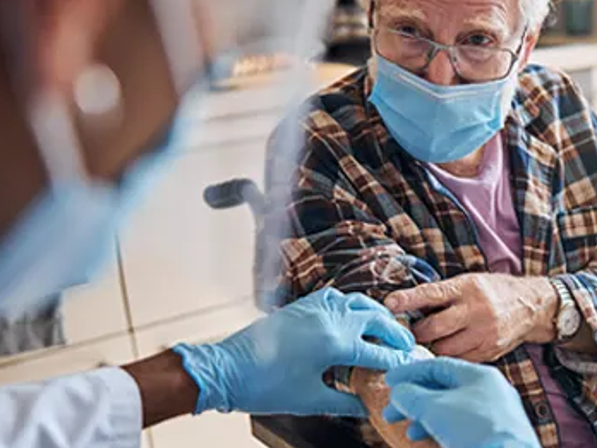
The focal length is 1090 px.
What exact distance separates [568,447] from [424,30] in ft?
1.61

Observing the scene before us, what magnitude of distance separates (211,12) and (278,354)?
0.61m

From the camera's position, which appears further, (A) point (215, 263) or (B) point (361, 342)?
(B) point (361, 342)

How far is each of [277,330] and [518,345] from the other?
1.10 feet

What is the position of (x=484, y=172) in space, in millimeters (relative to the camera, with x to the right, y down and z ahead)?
(218, -61, 1276)

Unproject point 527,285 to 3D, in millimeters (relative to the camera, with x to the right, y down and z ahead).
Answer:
(245, 67, 1157)

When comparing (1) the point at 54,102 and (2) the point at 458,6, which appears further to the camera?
(2) the point at 458,6

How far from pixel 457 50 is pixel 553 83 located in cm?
24

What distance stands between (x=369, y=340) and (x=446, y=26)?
36 centimetres

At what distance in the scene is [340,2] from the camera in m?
2.36

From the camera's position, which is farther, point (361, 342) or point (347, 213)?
point (347, 213)

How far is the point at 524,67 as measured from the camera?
4.23 ft

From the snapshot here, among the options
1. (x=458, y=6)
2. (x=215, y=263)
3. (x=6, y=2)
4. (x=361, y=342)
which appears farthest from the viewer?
(x=458, y=6)

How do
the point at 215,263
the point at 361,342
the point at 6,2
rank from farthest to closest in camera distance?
1. the point at 361,342
2. the point at 215,263
3. the point at 6,2

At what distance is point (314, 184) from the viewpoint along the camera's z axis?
1.20m

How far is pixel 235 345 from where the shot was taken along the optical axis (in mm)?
988

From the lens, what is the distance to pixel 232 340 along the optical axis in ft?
3.21

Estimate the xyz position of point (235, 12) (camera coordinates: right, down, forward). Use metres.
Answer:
(-0.02, -0.07, 0.39)

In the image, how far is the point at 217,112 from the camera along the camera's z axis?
0.45 m

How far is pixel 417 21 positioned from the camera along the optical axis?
1.16m

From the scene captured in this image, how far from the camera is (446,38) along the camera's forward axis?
45.7 inches

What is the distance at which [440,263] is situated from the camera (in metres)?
1.21

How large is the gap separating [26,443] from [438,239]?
53cm
